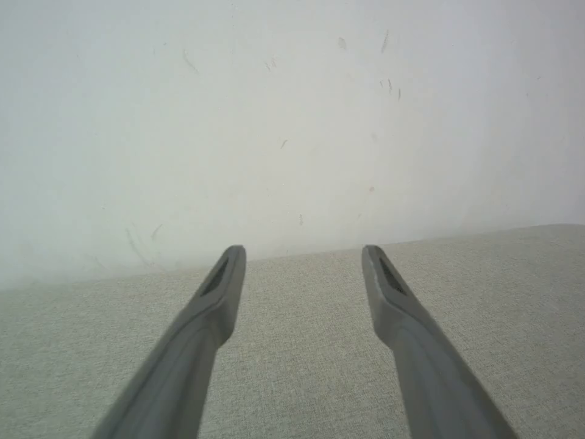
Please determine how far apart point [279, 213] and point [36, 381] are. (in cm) 35.3
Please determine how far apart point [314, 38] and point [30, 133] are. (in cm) 38.0
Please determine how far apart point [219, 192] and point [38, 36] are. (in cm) 26.9
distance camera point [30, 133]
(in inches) 15.3
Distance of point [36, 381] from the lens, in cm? 21.4
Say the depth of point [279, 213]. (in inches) 19.7
